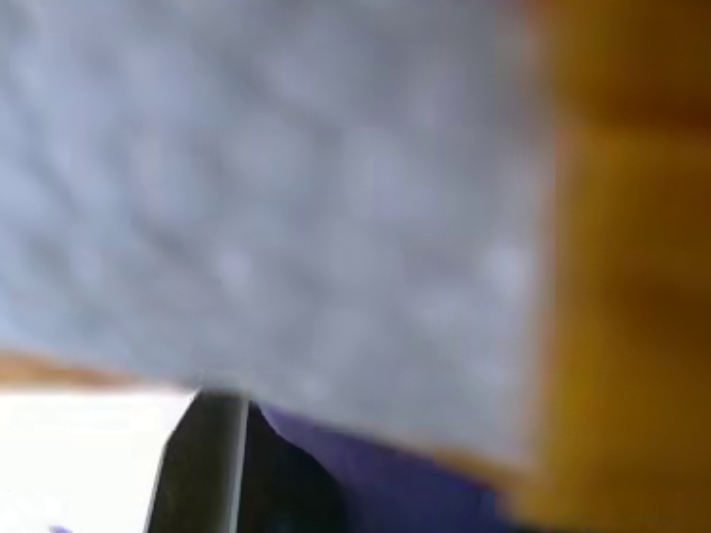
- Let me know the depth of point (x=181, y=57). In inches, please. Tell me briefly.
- The camera sees point (x=181, y=57) at a depth of 1.9 inches.
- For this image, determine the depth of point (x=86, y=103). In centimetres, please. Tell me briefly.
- The z-distance from the camera to point (x=86, y=103) is 5.0 centimetres.
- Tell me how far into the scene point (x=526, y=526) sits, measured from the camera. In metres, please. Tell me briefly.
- The camera sees point (x=526, y=526) at a depth of 0.071 metres.
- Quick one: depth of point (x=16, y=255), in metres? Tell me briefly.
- The distance between the lens and point (x=16, y=255) is 0.060 metres.
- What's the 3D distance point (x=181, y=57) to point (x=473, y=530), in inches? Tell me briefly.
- A string stretched from point (x=181, y=57) to point (x=473, y=530) would measure 2.0 inches.
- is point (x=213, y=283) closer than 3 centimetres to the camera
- no
